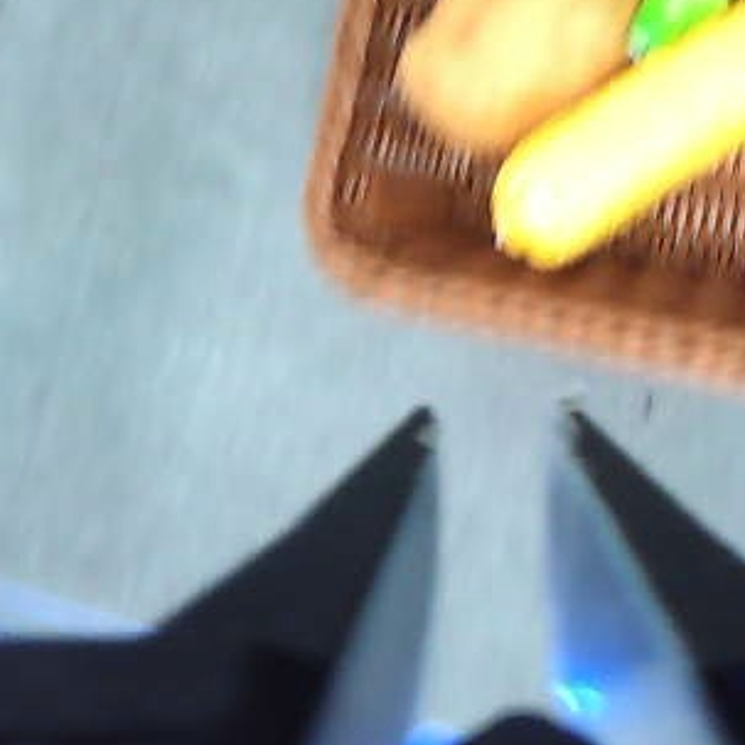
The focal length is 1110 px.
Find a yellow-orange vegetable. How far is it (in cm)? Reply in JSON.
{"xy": [729, 82], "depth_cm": 33.5}
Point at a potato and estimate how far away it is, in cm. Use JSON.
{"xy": [527, 28], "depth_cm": 33.5}
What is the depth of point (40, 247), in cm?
47.0
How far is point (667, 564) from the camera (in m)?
0.091
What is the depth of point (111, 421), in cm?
44.7
